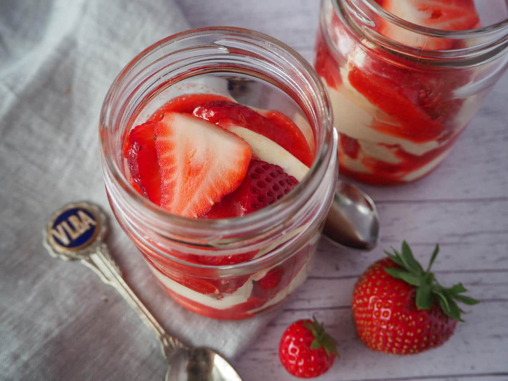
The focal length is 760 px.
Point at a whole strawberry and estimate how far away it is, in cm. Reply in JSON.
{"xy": [405, 305], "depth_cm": 27.0}
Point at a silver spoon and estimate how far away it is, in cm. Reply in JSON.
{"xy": [352, 218], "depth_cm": 30.2}
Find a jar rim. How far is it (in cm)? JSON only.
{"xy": [231, 221], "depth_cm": 21.3}
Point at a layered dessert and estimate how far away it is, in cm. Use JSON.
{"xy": [220, 186], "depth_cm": 23.5}
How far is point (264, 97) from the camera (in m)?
0.269
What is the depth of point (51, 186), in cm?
30.6
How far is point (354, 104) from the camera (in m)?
0.279
